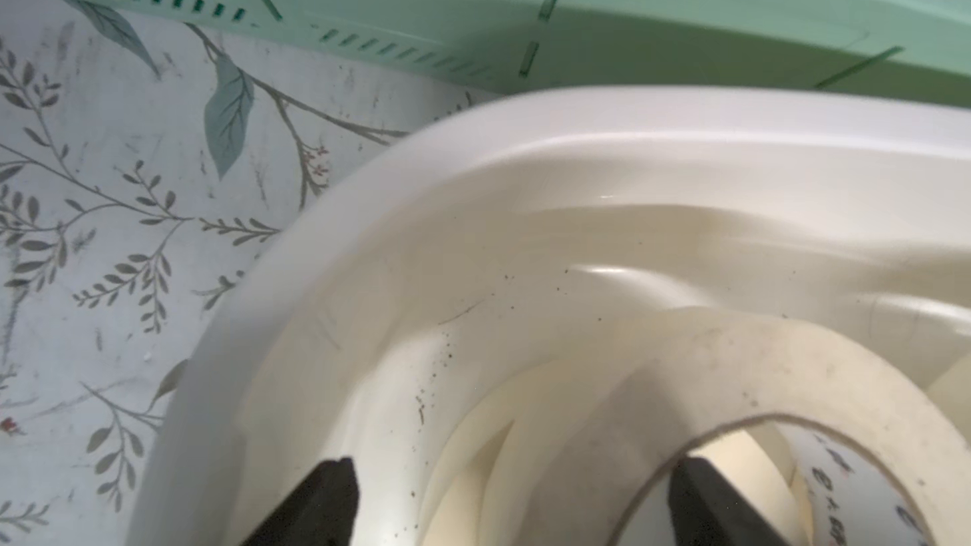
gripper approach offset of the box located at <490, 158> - 0.4 inches
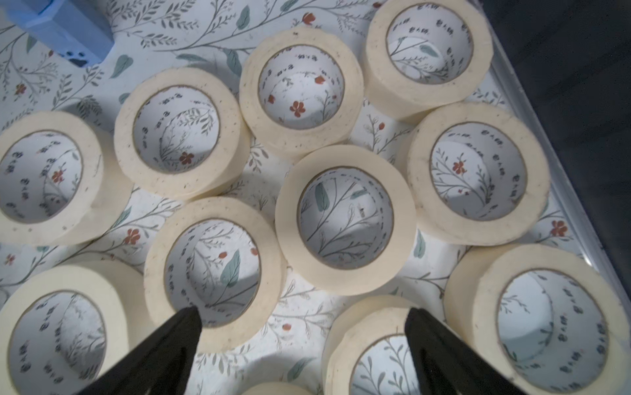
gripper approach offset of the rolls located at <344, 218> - 5.0 inches
